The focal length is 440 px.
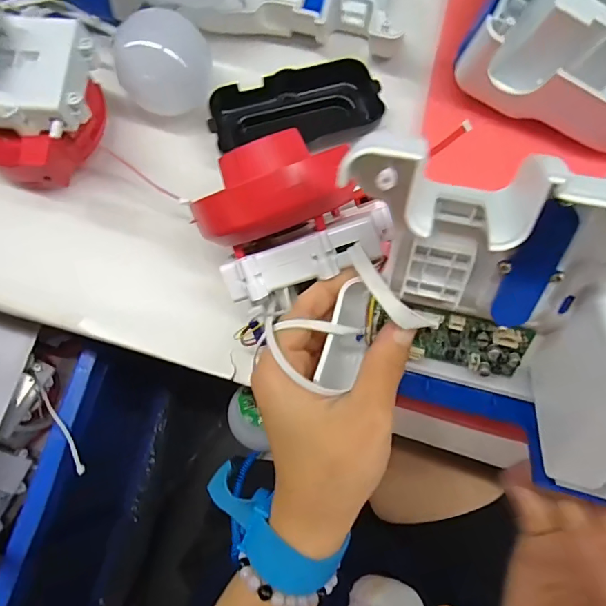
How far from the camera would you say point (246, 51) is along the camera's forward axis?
1.073 ft

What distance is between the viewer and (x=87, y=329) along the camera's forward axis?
27.3 centimetres

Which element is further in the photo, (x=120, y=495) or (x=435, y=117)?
(x=120, y=495)

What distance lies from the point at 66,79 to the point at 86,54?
0.028 metres

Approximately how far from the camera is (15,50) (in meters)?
0.241

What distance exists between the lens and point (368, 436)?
180 mm

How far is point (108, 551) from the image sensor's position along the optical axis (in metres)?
0.652

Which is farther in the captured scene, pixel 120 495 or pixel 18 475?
pixel 120 495

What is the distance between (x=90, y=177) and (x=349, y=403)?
233 mm

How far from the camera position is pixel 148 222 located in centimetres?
28.9

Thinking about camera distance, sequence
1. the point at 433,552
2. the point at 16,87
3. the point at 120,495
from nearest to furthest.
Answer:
the point at 16,87 → the point at 433,552 → the point at 120,495

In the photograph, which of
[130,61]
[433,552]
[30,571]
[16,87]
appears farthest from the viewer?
[30,571]

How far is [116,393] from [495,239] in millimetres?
611

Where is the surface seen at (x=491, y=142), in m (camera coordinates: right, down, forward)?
(0.134, -0.114, 0.313)

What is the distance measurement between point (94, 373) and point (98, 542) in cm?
34.5

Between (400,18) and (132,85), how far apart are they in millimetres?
206

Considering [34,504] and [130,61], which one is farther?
[34,504]

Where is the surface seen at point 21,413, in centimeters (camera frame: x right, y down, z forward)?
(-29.8, 11.7, 46.6)

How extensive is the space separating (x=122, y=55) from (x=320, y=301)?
0.654 ft

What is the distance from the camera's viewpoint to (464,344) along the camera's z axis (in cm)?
20.8

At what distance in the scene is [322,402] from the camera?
0.617 feet

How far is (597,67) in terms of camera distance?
26.0 centimetres

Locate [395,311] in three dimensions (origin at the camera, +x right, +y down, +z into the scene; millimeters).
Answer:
(39, 4, 187)
